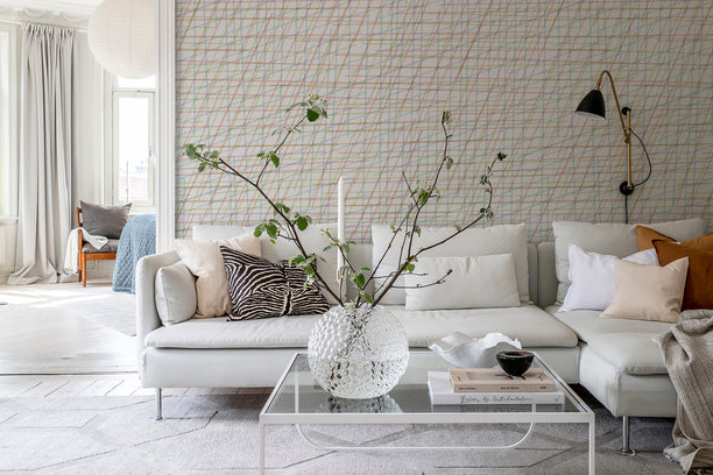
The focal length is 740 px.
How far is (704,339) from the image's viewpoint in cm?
266

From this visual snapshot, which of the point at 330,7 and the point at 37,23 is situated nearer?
the point at 330,7

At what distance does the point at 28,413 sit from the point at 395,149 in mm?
2108

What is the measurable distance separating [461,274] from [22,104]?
5665mm

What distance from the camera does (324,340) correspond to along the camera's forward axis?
7.01 ft

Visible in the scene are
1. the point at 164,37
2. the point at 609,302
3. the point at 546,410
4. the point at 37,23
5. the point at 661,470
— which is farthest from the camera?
the point at 37,23

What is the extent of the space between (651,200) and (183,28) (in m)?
2.68

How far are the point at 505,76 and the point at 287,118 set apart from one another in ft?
3.89

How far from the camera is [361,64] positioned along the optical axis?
12.8ft

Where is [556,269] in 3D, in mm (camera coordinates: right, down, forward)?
(1014, 161, 3716)

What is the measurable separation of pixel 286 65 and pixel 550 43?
142 cm

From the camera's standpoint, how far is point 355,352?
211cm

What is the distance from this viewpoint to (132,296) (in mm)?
6618

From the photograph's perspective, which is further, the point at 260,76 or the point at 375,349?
the point at 260,76

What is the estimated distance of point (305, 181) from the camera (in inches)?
156

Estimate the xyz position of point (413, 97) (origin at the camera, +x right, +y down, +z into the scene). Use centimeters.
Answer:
(30, -75, 392)

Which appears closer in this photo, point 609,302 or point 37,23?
point 609,302

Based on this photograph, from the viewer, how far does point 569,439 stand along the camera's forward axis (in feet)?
9.45

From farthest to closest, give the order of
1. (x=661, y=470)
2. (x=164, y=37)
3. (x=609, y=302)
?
(x=164, y=37) → (x=609, y=302) → (x=661, y=470)

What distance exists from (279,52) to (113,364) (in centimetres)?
192

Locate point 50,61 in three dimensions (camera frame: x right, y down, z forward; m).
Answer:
(-3.07, -1.79, 7.60)

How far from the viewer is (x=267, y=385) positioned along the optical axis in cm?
313

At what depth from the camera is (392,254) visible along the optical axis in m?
3.61
